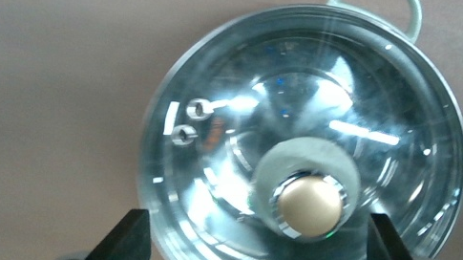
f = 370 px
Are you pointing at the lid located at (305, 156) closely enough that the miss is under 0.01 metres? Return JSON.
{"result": false}
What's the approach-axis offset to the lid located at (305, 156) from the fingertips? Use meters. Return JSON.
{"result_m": 0.060}
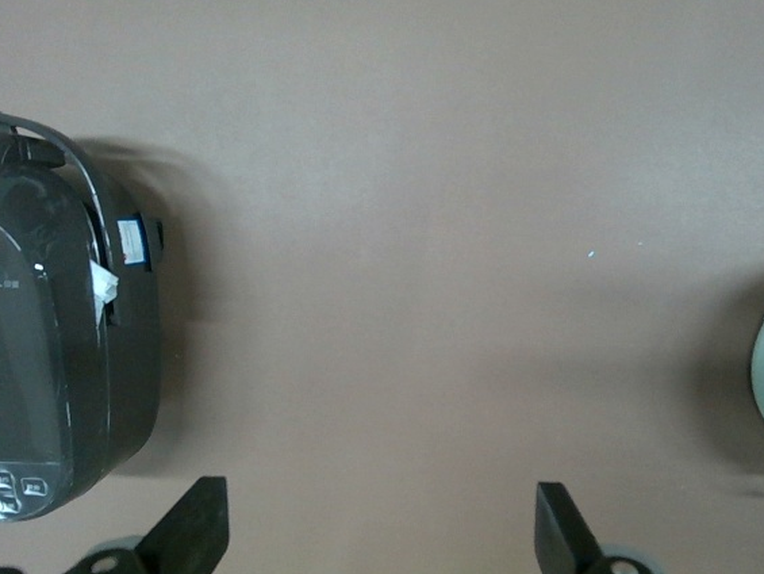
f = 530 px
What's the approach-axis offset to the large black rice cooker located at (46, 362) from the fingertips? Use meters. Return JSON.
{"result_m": 0.293}
